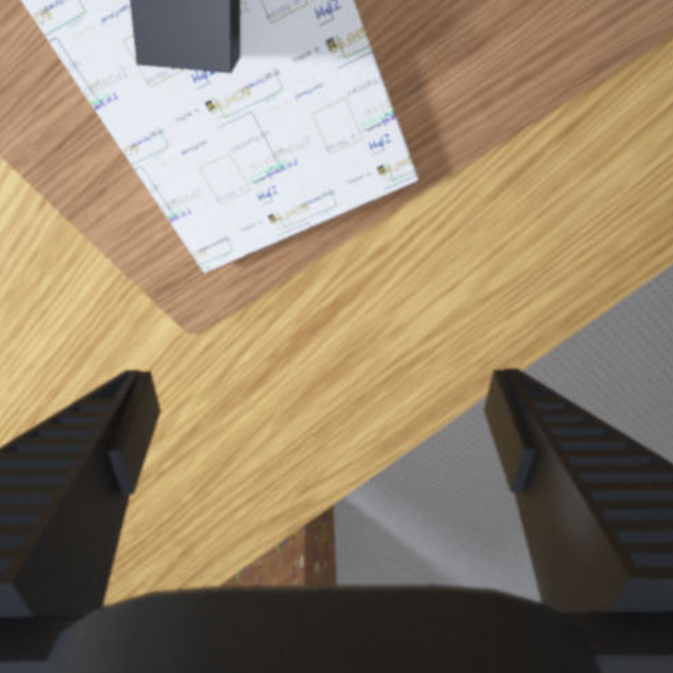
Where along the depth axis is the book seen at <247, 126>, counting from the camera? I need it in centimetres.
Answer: That's 33.9 centimetres.
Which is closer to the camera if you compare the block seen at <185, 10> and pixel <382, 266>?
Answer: The block seen at <185, 10> is closer.
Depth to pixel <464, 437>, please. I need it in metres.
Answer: Maybe 1.689 metres.
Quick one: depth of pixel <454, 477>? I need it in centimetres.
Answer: Maybe 179.8 centimetres.
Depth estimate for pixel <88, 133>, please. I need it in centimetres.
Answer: I'd say 35.0 centimetres.
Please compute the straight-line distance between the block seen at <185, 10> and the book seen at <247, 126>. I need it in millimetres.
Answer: My estimate is 84 millimetres.
